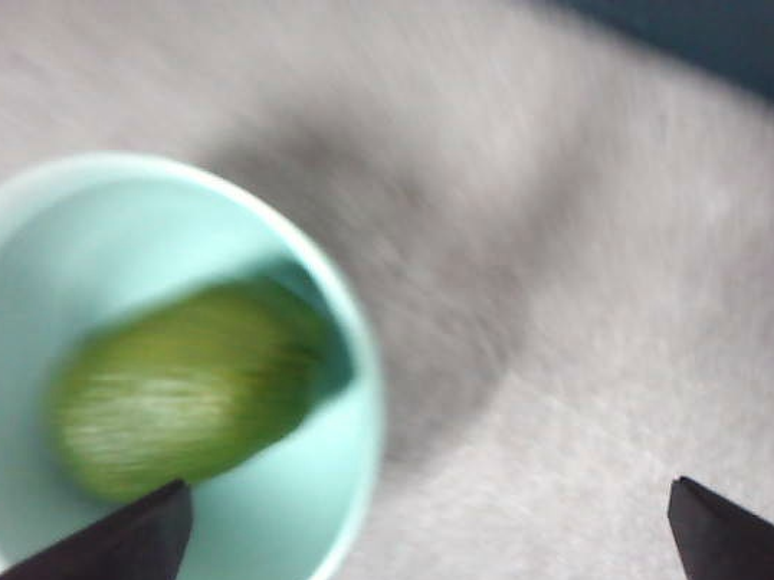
Prompt: Tell me the gap between the fingertips and the teal bowl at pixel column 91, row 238. Roughly is fine.
Response: Approx. 0.12 m

